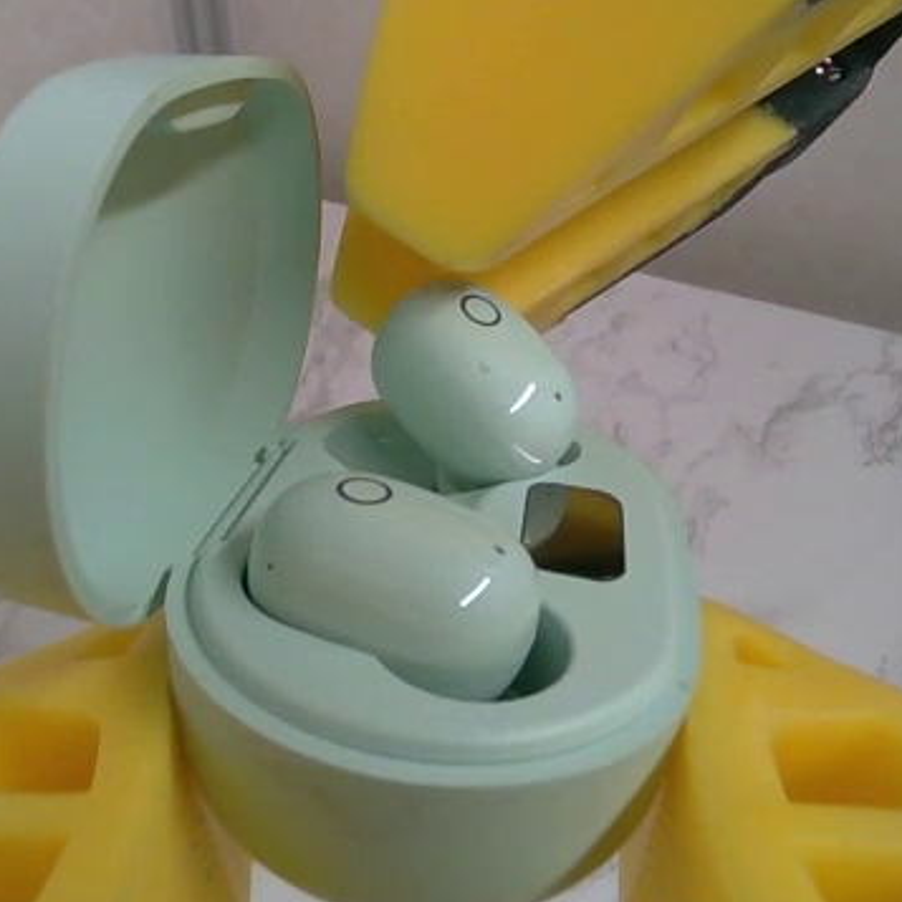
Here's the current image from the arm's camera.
<question>In the wrist camera image, does the lid need to be moved right or left to be at the earbud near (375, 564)?</question>
<answer>Right</answer>
<question>As seen in the frame, should the earbud be carried up or down to reach the lid?</question>
<answer>Up</answer>
<question>Is the earbud too wide for fingers limited to a 1 in opening?</question>
<answer>No</answer>
